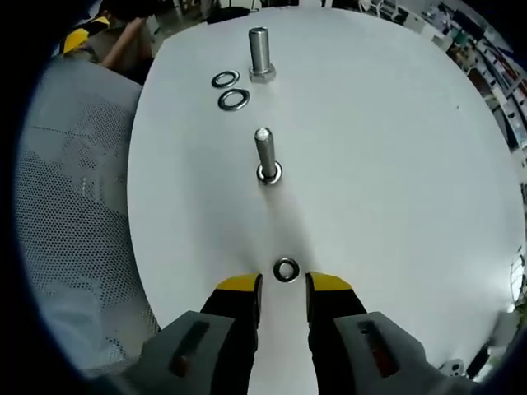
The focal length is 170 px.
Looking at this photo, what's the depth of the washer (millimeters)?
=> 128 millimetres
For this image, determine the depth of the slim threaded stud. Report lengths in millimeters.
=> 103 millimetres
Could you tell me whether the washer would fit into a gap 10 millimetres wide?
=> no
